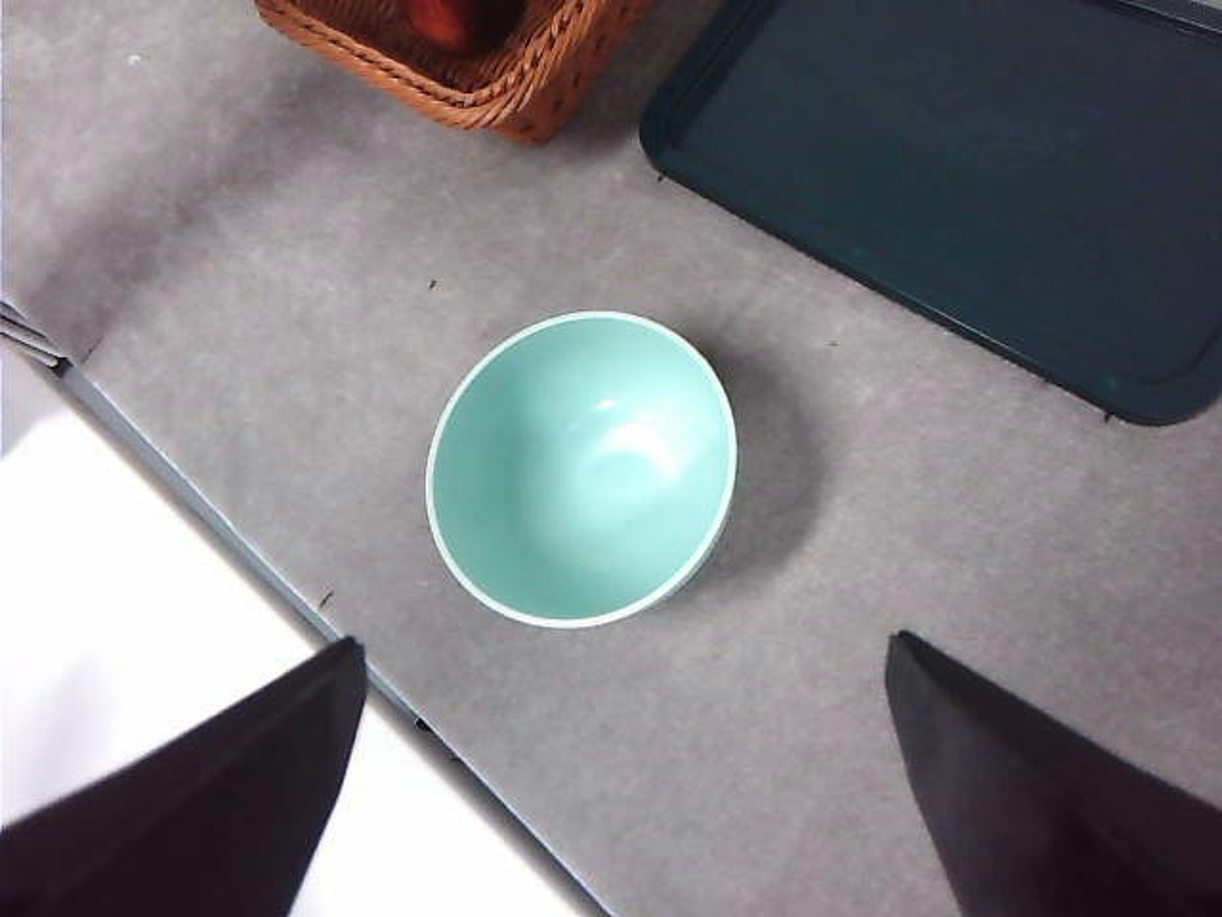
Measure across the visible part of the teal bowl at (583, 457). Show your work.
Physical size ≈ 11.9 cm
Edges: (581, 314), (581, 625)
Size in the image = 625 - 314 = 311 px
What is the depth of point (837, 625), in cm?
32.1
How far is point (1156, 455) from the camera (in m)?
0.31
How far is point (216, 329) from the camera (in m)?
0.45
